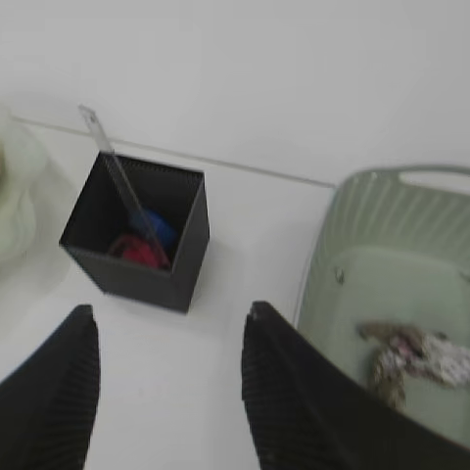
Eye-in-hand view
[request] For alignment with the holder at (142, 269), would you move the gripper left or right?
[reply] left
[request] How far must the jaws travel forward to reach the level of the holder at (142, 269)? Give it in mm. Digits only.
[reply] 146
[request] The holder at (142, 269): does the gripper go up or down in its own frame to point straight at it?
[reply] down
